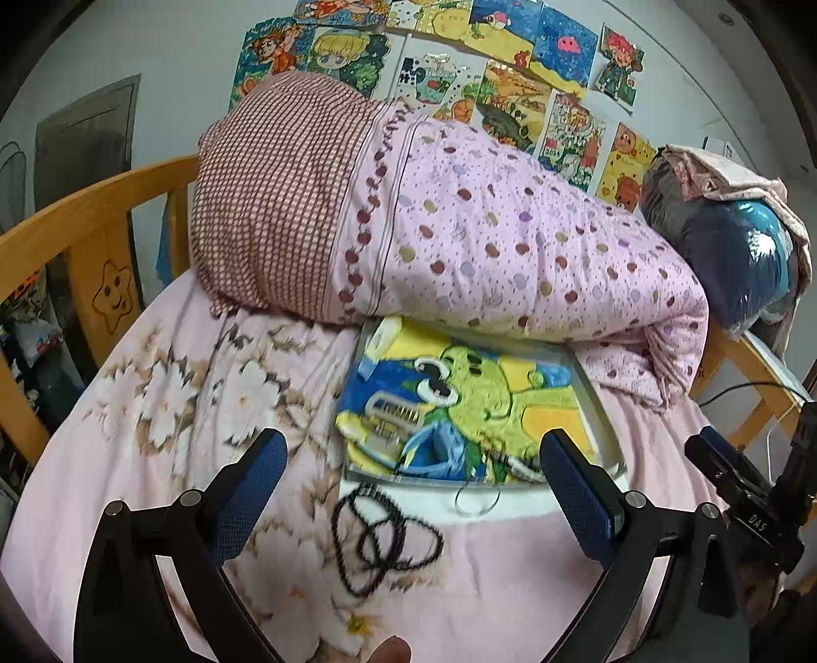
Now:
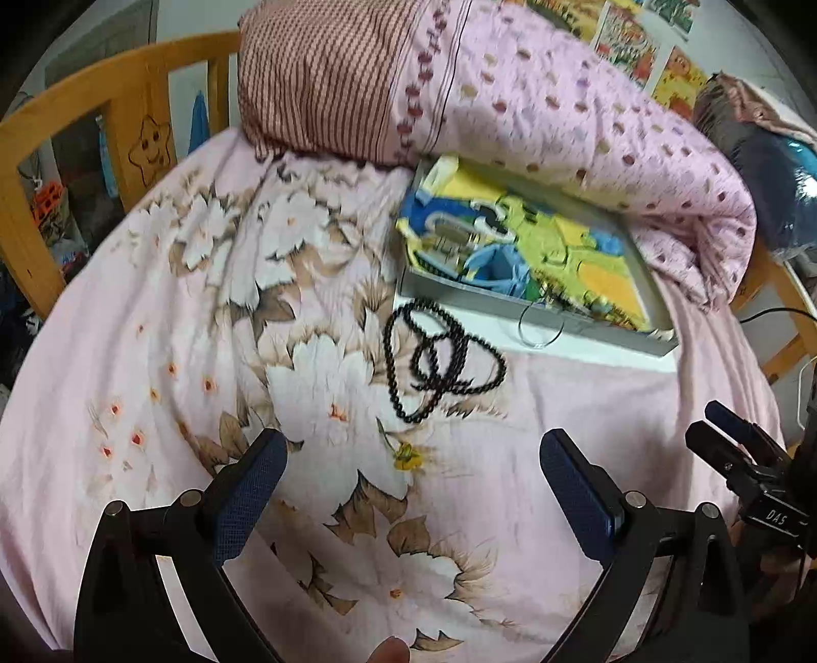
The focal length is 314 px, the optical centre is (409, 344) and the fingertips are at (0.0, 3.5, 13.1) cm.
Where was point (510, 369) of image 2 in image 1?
[447, 543]
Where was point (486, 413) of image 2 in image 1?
[425, 585]
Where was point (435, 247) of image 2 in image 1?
[376, 432]
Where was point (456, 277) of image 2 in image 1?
[394, 467]
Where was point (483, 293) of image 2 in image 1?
[419, 483]
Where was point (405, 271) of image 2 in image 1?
[348, 463]
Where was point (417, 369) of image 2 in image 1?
[362, 554]
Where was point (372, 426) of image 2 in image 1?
[327, 601]
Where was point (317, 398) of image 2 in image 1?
[280, 579]
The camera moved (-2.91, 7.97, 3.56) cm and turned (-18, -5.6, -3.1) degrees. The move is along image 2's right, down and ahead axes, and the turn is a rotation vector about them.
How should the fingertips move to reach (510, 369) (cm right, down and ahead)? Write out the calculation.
Same point in image 1: (447, 543)
Lens distortion: too large to triangulate
Estimated depth ≈ 24.9 cm
Right of the camera ≈ 8.3 cm
Down from the camera ≈ 2.1 cm
From the fingertips = (right, down, depth) − fingertips = (8.3, 2.1, 24.9) − (0.0, 3.5, 13.1) = (8.3, -1.4, 11.8) cm
Is that point where the fingertips would close? no
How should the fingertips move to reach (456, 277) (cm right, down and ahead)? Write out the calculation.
Same point in image 1: (394, 467)
Lens distortion: too large to triangulate
Estimated depth ≈ 25.9 cm
Right of the camera ≈ 3.9 cm
Down from the camera ≈ -5.7 cm
From the fingertips = (right, down, depth) − fingertips = (3.9, -5.7, 25.9) − (0.0, 3.5, 13.1) = (3.9, -9.2, 12.8) cm
Is that point where the fingertips would close? no
